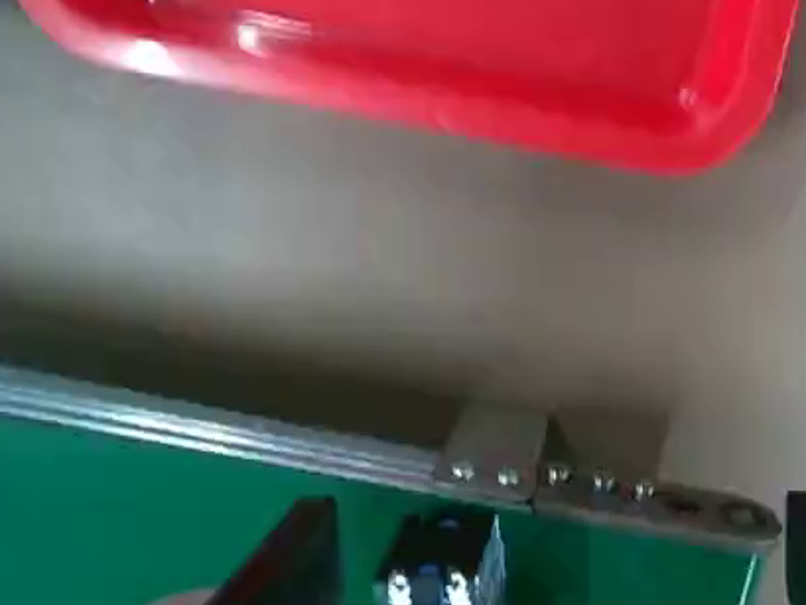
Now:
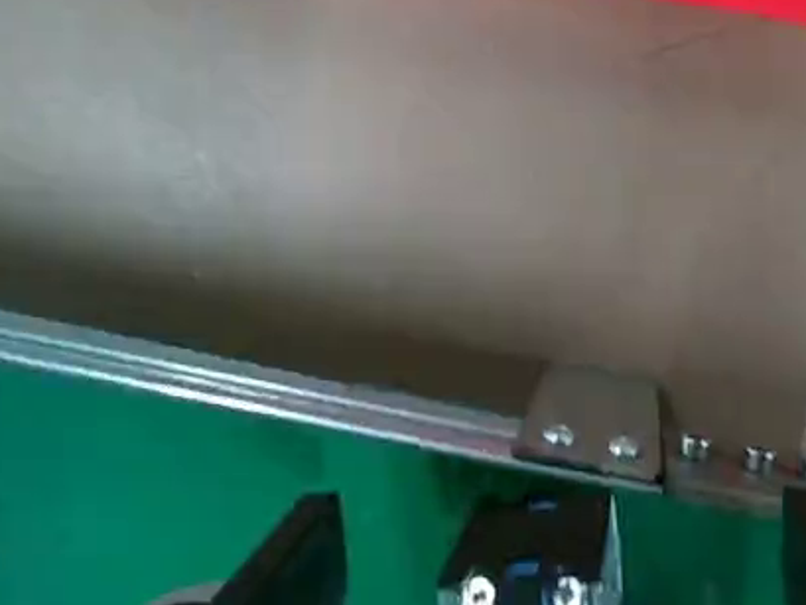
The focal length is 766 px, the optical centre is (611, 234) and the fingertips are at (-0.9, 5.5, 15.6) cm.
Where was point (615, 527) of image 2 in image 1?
[498, 536]
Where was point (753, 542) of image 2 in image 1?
[594, 546]
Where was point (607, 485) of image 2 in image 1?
[493, 507]
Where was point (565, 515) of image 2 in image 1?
[462, 530]
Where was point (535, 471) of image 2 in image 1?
[444, 498]
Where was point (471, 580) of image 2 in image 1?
[395, 576]
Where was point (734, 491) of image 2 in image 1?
[582, 510]
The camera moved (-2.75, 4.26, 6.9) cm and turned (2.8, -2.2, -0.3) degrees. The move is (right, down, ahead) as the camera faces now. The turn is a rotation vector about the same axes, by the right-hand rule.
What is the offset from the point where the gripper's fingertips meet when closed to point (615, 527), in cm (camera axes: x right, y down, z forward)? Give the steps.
Match in image 1: (498, 536)
Lens distortion: small
With the camera's turn undone = (498, 536) rotated by (-2.8, 2.2, 0.3) degrees = (524, 578)
Disparity in x = 524 - 615 = -91 px
Pixels from centre = 524 - 611 = -87 px
Depth = (focal length · move right - pixels from centre · move ahead) / disparity = (766 · (-2.75) - (-87) · 6.9) / (-91) = (-2106.5 - (-600.3)) / (-91) = -1506.2 / (-91) = 16.6 cm
Right of the camera = (x - centre x) · depth / focal length = (615 - 611) · 16.6 / 766 = 0.1 cm
Down from the camera = (y - centre y) · depth / focal length = (527 - 234) · 16.6 / 766 = 6.3 cm
Offset = (right, down, depth) - fingertips = (0.1, 6.3, 16.6) - (-0.9, 5.5, 15.6) = (1.0, 0.8, 1.0) cm
Would the fingertips close on that exact spot? maybe
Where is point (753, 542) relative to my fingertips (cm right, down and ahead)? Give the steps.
Match in image 1: (594, 546)
Lens distortion: small
With the camera's turn undone = (594, 546) rotated by (-2.8, 2.2, 0.3) degrees = (622, 590)
Disparity in x = 622 - 753 = -131 px
Pixels from centre = 622 - 611 = 11 px
Depth = (focal length · move right - pixels from centre · move ahead) / disparity = (766 · (-2.75) - 11 · 6.9) / (-131) = (-2106.5 - 75.9) / (-131) = -2182.4 / (-131) = 16.7 cm
Right of the camera = (x - centre x) · depth / focal length = (753 - 611) · 16.7 / 766 = 3.1 cm
Down from the camera = (y - centre y) · depth / focal length = (542 - 234) · 16.7 / 766 = 6.7 cm
Offset = (right, down, depth) - fingertips = (3.1, 6.7, 16.7) - (-0.9, 5.5, 15.6) = (4.0, 1.2, 1.1) cm
Would the fingertips close on that exact spot? maybe
